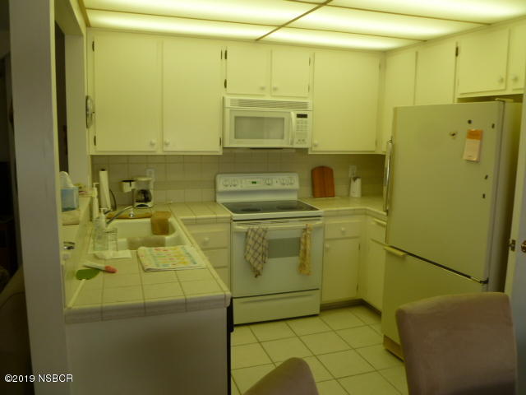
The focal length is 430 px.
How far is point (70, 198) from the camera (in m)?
2.361
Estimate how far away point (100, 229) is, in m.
2.194
